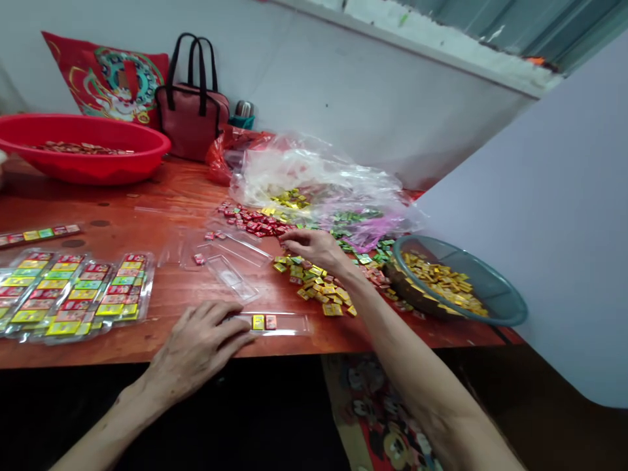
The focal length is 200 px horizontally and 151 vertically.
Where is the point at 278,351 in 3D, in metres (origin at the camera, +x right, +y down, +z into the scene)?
(-0.050, 0.217, 0.286)

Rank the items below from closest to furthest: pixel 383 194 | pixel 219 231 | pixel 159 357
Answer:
pixel 159 357 → pixel 219 231 → pixel 383 194

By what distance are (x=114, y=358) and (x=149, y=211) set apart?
1.172 ft

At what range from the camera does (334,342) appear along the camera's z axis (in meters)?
0.335

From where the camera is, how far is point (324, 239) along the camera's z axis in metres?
0.347

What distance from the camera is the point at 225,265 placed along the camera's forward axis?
1.172 ft

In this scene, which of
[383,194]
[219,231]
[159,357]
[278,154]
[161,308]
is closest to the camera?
[159,357]

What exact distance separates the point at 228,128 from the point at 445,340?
2.851ft

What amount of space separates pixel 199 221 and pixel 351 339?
41.8cm

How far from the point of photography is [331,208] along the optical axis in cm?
58.3

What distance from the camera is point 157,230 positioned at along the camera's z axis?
0.362 meters

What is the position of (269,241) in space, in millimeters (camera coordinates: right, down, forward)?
(-102, 18, 456)

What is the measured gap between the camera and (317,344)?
1.051ft

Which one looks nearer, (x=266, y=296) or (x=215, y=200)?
(x=266, y=296)

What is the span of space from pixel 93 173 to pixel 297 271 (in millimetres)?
511

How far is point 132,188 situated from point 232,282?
1.419 feet

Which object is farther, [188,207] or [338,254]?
[188,207]

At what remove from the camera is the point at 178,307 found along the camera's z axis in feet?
0.892

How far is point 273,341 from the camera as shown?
294mm

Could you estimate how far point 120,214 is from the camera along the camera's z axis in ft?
1.184

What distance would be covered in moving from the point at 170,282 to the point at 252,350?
18.3cm

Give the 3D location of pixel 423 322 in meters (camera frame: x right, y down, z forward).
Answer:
(0.205, 0.222, 0.448)

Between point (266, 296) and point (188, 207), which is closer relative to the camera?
point (266, 296)
